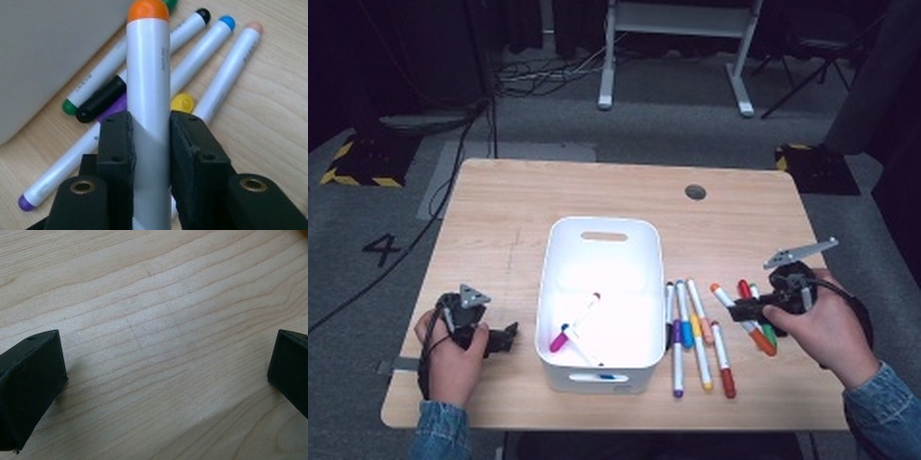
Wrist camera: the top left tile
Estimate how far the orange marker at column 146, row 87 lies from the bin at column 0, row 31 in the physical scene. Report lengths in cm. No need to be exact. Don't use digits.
Eleven centimetres.
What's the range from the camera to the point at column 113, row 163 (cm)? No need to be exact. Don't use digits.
Seven centimetres.
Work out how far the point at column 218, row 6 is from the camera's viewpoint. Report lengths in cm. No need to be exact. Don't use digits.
Twenty-six centimetres.
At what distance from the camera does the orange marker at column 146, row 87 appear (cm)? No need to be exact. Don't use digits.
Nine centimetres.
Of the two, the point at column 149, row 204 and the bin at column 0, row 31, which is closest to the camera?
The point at column 149, row 204.
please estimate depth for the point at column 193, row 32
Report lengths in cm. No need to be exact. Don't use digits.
Twenty-five centimetres.
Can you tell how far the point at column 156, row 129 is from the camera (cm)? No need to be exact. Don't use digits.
Nine centimetres.
